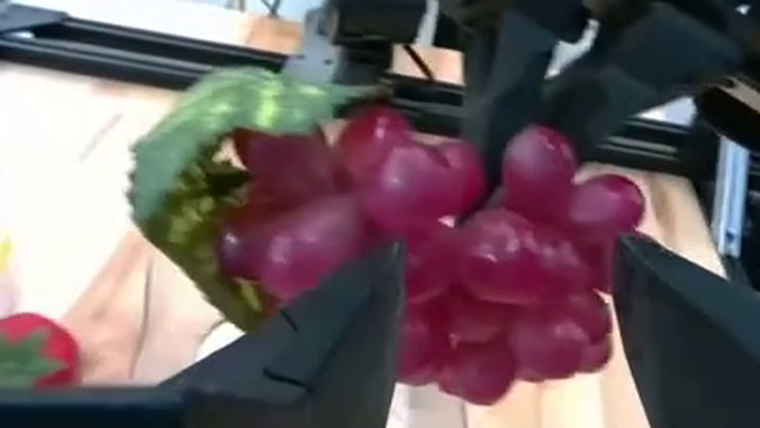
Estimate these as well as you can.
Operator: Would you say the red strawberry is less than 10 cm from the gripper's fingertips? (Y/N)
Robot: N
